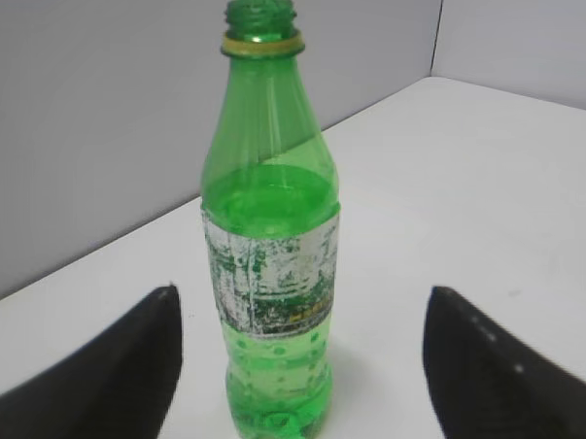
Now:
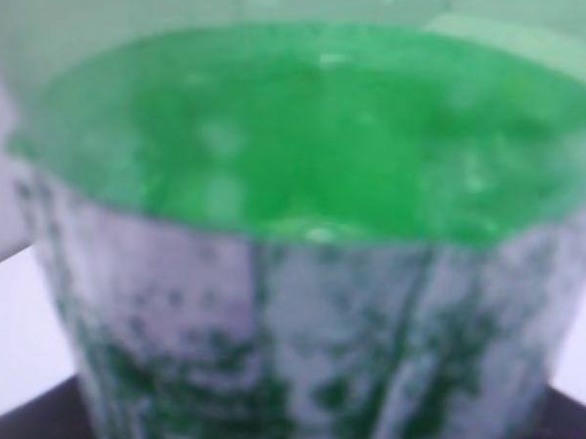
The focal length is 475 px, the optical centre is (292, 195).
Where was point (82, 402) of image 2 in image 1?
on the gripper
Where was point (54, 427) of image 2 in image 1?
on the gripper
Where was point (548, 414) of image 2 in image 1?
on the gripper
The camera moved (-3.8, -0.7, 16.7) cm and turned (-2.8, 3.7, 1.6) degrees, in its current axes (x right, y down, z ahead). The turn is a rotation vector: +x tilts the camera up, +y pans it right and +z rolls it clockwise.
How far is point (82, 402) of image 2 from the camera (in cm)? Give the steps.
Same point in image 1: it moves with the camera, so can't triangulate
Depth by eye ≈ 7.0 cm
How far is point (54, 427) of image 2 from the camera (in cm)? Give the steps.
Same point in image 1: it moves with the camera, so can't triangulate
Depth by eye ≈ 6.3 cm
